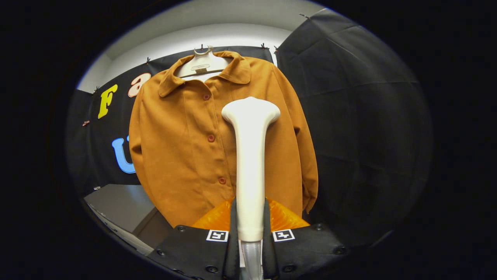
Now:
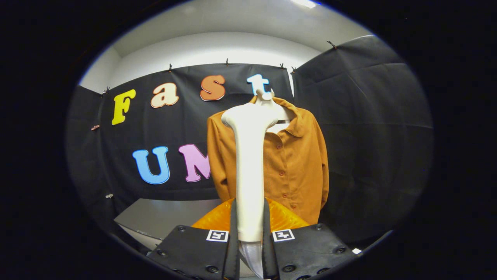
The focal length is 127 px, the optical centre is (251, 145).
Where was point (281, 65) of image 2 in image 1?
[262, 45]
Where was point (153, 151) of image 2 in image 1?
[128, 139]
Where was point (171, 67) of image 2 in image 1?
[148, 59]
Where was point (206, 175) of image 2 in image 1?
hidden
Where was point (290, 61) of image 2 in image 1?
[273, 42]
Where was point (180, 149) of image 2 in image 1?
hidden
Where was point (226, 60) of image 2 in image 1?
[201, 46]
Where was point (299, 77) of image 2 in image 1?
[282, 54]
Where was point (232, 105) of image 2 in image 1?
hidden
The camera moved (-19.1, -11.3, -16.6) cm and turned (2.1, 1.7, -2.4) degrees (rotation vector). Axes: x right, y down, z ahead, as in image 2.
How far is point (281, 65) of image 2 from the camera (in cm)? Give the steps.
Same point in image 1: (262, 45)
Lens distortion: too large to triangulate
Depth ≈ 111.2 cm
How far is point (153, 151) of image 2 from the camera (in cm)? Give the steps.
Same point in image 1: (128, 139)
Lens distortion: too large to triangulate
Depth ≈ 72.3 cm
